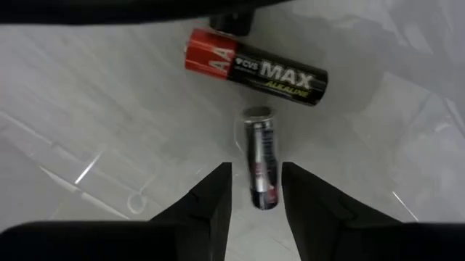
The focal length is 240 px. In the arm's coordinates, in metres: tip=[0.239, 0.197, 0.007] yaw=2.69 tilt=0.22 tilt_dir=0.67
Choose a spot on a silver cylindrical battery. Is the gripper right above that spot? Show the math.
Silver cylindrical battery: at (260, 141)
Where the gripper would land: (255, 173)
Error right in the image ≈ 0.002 m
Error up in the image ≈ 0.024 m
Image right, in the arm's axes = (cos(yaw), sin(yaw)) = (cos(2.69), sin(2.69)) = (-0.900, 0.436)
Image up, in the arm's axes = (-sin(yaw), cos(yaw)) = (-0.436, -0.900)
Move = error right * image right + error up * image up = 0.002 * (-0.900, 0.436) + 0.024 * (-0.436, -0.900) = (-0.012, -0.021) m
Target = tip + move = (0.239, 0.197) + (-0.012, -0.021) = (0.227, 0.176) m
Length of the move = sqrt((-0.012)^2 + (-0.021)^2) = 0.024 m
Lined up (within 0.02 m)? 0.024 >= 0.02, so no
